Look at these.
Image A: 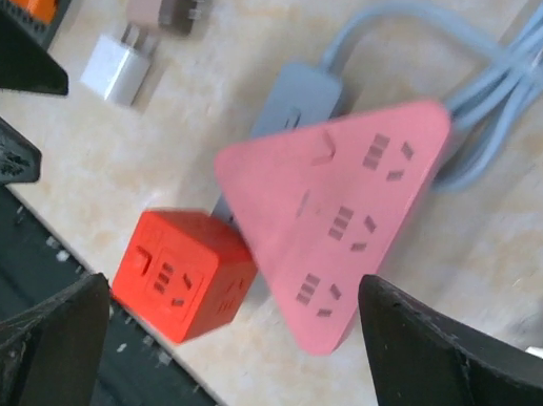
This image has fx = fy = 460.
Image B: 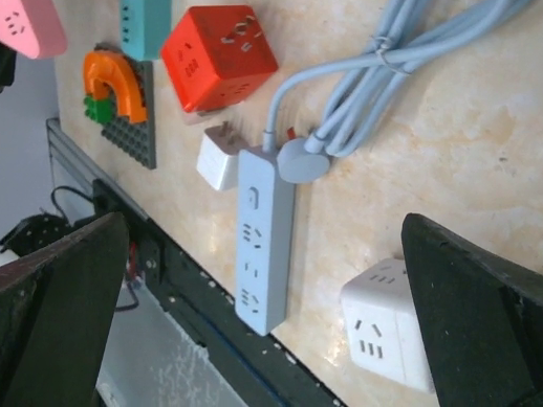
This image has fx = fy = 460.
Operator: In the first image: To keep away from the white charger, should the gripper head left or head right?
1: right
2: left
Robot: 1
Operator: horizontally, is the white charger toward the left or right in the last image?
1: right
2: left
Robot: 1
